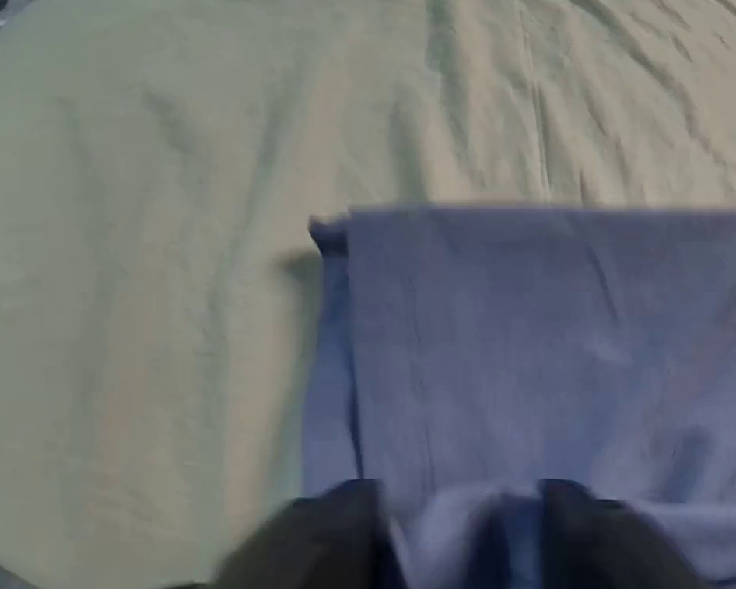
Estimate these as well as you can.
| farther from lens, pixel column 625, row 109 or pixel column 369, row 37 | pixel column 369, row 37 |
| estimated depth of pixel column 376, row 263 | 16.3 cm |
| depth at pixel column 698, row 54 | 22.4 cm |
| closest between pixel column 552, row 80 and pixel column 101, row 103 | pixel column 552, row 80 |
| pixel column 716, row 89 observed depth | 20.3 cm |
